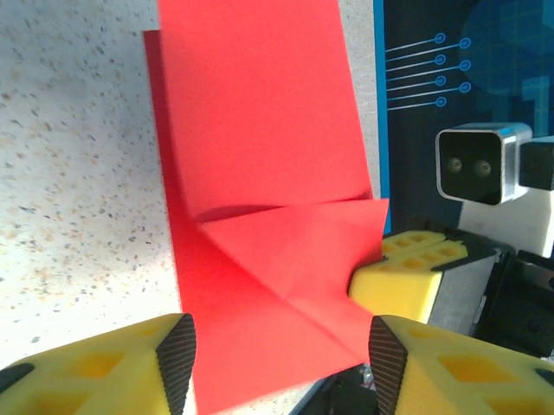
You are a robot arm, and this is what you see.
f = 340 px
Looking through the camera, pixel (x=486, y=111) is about 56.1 centimeters away.
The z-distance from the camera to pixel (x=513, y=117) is 54.0 centimeters.
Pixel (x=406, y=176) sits 64.9 centimeters from the camera.
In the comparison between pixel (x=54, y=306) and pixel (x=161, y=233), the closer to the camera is pixel (x=54, y=306).
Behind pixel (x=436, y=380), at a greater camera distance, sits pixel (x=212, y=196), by 7.0 centimeters.
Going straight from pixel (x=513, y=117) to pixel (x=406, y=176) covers 19.4 centimeters.
